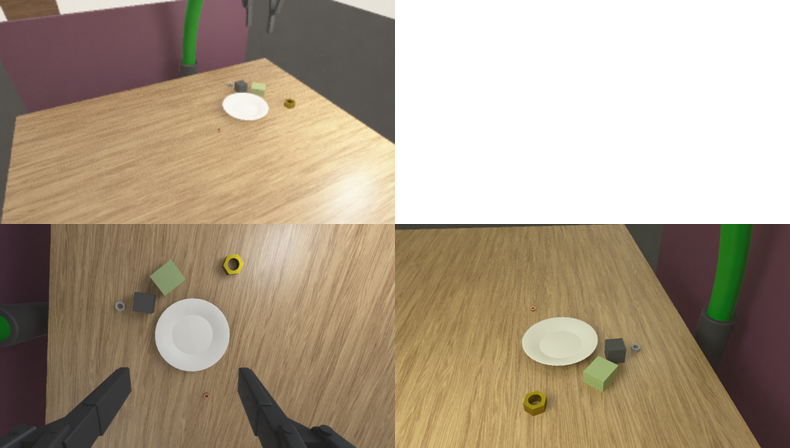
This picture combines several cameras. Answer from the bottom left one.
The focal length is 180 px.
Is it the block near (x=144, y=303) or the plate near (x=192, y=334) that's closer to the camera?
The block
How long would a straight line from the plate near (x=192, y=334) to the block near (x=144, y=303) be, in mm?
Around 130 mm
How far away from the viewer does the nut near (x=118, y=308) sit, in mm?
Around 403 mm
